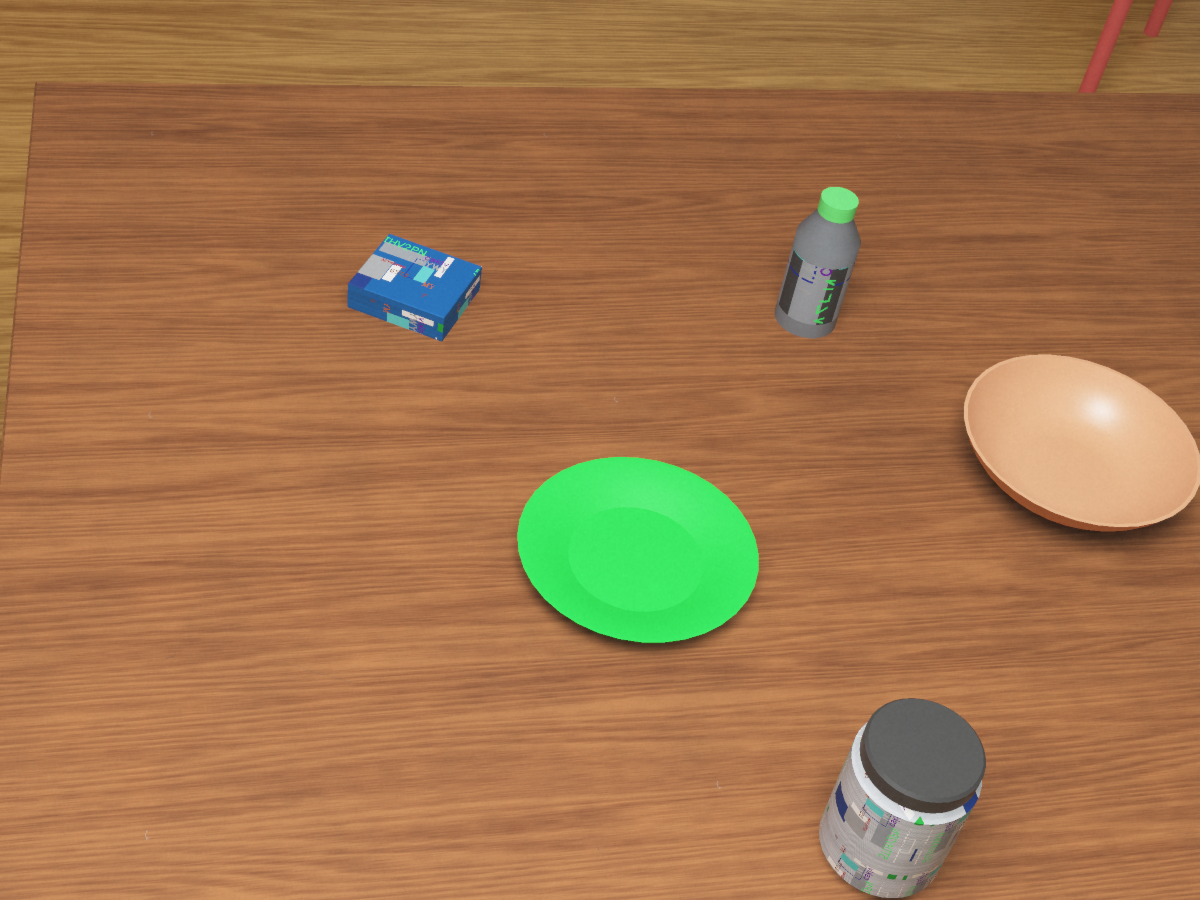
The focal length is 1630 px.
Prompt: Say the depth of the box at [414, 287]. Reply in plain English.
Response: Close to 129 cm.

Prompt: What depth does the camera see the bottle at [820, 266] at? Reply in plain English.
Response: Around 130 cm.

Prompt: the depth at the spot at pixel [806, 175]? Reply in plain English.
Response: About 152 cm from the camera.

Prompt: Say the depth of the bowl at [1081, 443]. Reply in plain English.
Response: 130 cm or so.

